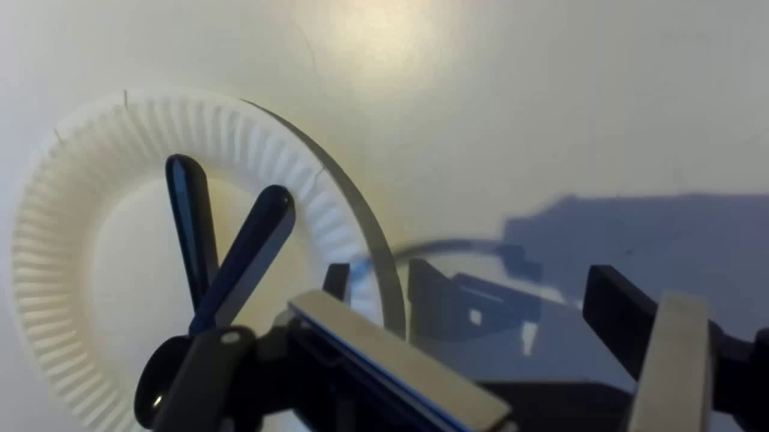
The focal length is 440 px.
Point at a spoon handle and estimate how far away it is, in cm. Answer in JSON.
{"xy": [185, 174], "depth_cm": 22.1}
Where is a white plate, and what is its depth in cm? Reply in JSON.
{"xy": [100, 293], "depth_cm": 25.8}
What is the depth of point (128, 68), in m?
0.229
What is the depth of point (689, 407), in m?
0.077
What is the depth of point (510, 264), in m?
0.200
